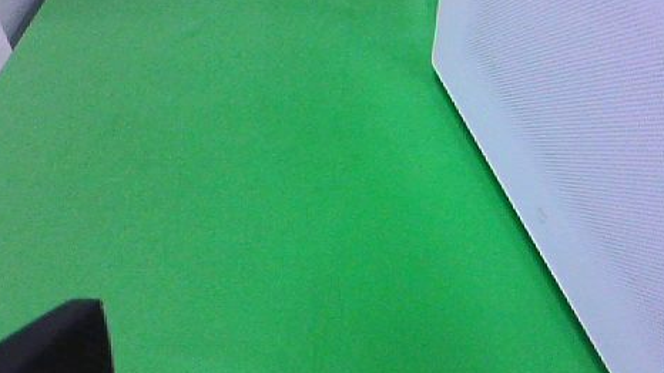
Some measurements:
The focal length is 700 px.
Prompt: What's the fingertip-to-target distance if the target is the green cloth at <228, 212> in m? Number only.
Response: 0.356

